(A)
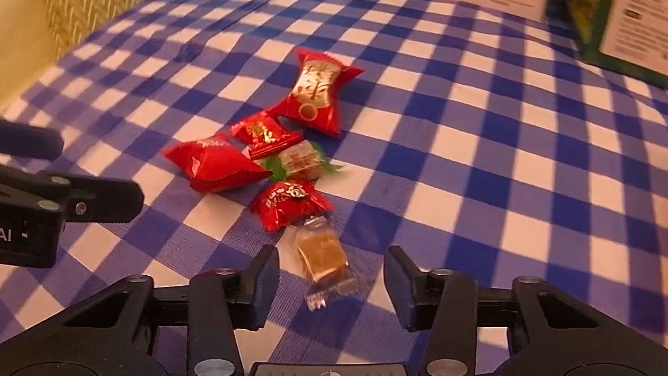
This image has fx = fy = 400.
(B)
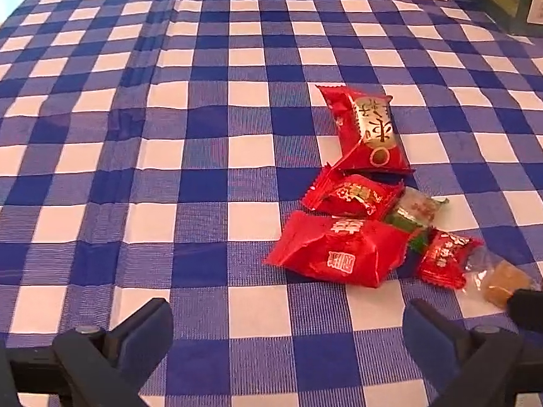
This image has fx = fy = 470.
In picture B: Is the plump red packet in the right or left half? right
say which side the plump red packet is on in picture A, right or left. left
